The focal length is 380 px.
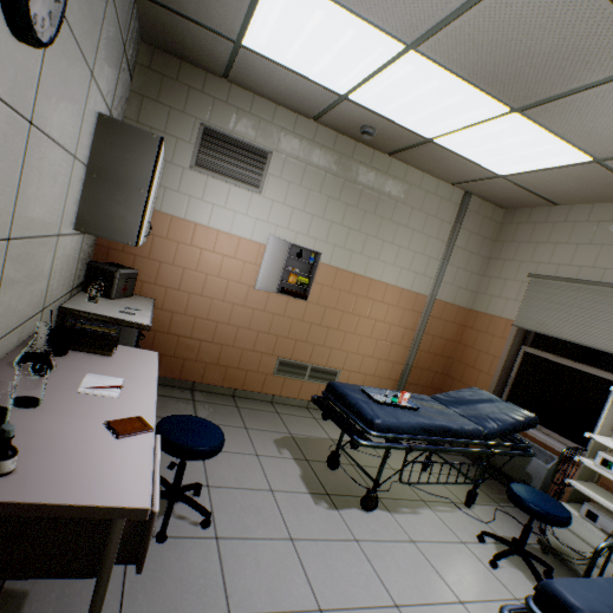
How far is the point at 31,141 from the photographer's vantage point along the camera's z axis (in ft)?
5.16

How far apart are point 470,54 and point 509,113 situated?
0.78 meters

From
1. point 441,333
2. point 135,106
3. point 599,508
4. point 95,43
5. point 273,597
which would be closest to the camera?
point 273,597

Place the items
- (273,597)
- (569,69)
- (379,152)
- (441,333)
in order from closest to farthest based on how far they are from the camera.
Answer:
(273,597)
(569,69)
(379,152)
(441,333)

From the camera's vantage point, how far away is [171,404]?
3798 millimetres

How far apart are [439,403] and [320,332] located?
164 centimetres

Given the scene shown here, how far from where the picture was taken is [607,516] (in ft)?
9.53

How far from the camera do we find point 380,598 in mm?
2167

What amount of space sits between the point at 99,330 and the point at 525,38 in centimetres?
296

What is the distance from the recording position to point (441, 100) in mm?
3127

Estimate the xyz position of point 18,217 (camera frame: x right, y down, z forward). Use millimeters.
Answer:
(-1266, -385, 1621)

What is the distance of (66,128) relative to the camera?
2.00 metres

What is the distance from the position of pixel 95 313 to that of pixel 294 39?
2499 mm

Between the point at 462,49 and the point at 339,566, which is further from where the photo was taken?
the point at 462,49

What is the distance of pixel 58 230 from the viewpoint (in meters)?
2.29

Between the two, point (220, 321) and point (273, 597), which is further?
point (220, 321)

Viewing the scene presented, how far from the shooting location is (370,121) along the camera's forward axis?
12.6 feet

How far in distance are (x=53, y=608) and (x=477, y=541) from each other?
2982 mm

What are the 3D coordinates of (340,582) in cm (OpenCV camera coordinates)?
(20, 164, 219)

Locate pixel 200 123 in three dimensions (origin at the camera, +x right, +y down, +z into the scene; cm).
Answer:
(-109, -184, 386)

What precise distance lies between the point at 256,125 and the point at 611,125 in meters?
3.03

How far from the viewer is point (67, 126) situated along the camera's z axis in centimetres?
201

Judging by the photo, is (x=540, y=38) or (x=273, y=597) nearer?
(x=273, y=597)
